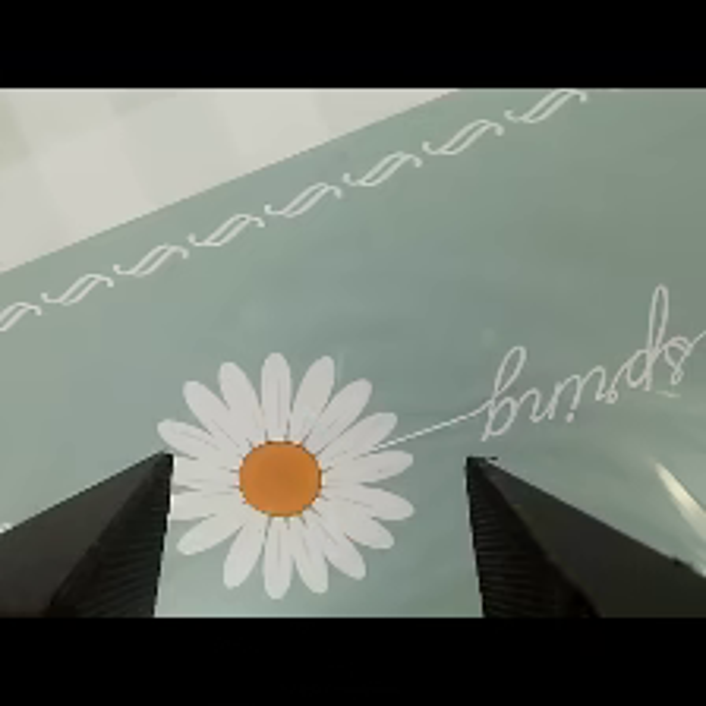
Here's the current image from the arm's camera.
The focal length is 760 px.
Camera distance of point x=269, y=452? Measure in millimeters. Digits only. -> 341
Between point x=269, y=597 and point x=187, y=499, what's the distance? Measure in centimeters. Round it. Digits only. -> 6
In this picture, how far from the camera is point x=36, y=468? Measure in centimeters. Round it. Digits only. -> 35
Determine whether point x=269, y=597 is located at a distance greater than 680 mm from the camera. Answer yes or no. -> No
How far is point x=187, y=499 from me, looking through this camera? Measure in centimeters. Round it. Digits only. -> 35
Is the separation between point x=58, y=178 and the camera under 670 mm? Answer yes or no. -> Yes
